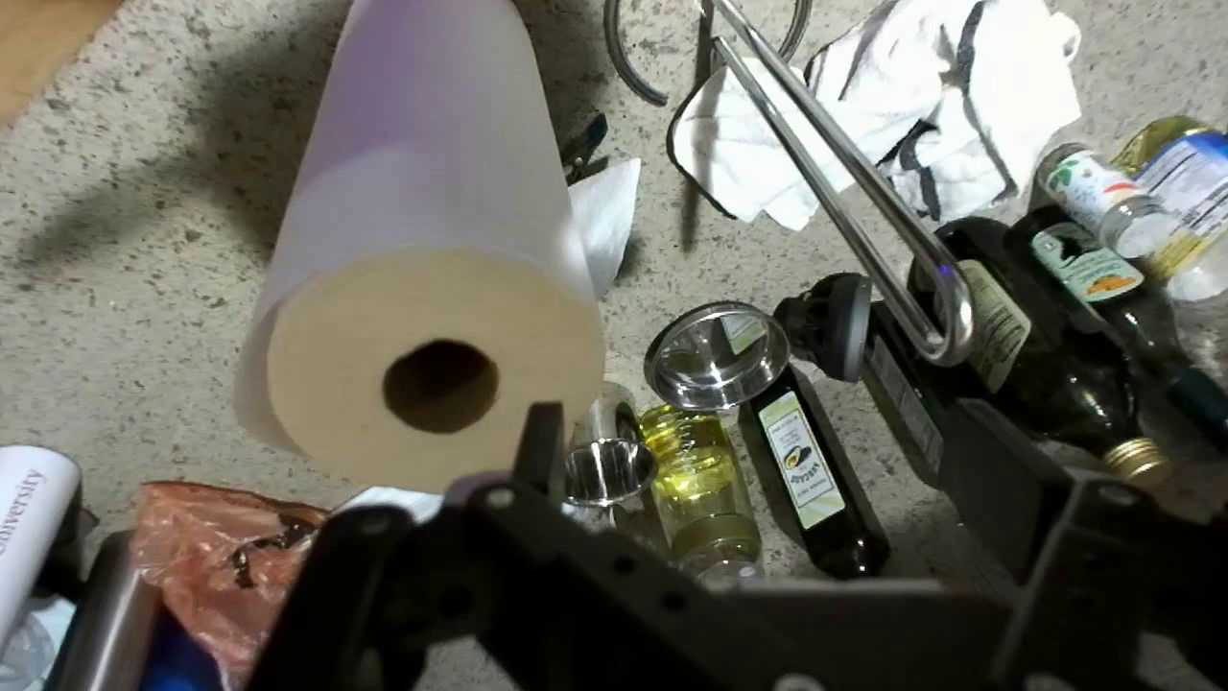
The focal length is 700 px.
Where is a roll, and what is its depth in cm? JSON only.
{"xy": [428, 320], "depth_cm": 23.2}
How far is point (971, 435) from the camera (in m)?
0.147
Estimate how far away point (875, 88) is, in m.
0.475
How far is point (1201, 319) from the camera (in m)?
0.578
